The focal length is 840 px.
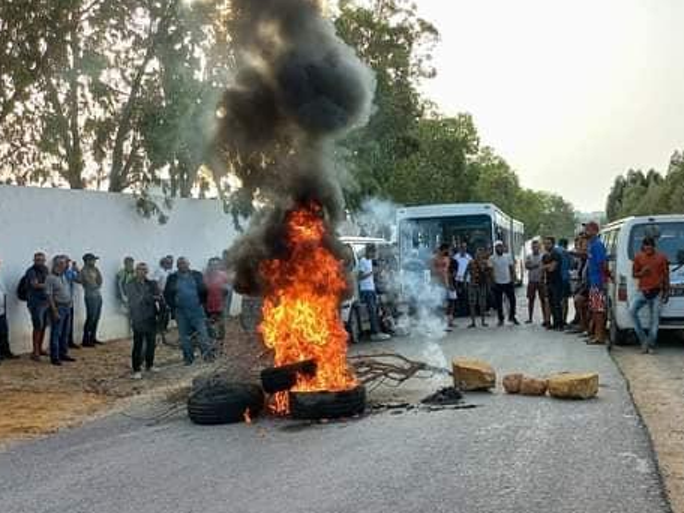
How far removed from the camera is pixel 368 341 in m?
14.6

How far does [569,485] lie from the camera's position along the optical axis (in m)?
5.17

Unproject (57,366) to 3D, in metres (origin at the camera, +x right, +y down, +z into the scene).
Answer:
(-4.27, 1.66, 13.00)

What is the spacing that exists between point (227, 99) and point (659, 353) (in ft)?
22.1

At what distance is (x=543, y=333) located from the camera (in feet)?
47.4

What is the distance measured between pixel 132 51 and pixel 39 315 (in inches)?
281

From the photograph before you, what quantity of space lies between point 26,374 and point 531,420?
7.98 m

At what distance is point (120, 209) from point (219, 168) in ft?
23.0

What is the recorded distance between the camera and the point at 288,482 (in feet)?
18.5

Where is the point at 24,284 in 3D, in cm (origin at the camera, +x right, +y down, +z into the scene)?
(-481, 42, 1316)

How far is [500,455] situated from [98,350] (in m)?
10.5

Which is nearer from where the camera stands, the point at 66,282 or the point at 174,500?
the point at 174,500

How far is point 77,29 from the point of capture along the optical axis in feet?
55.5

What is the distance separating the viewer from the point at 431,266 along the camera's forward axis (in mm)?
17052

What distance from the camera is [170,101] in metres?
17.9

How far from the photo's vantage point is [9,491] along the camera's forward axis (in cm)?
601

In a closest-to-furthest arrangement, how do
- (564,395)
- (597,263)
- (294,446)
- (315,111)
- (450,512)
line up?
(450,512) < (294,446) < (564,395) < (315,111) < (597,263)

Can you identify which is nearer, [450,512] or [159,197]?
[450,512]

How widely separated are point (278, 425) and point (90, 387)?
458 cm

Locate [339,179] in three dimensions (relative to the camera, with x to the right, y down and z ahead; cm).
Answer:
(-2, -95, 1028)

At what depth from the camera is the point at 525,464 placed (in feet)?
18.8

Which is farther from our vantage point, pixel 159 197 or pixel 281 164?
pixel 159 197

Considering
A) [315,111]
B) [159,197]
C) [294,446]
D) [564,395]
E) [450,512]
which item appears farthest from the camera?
[159,197]
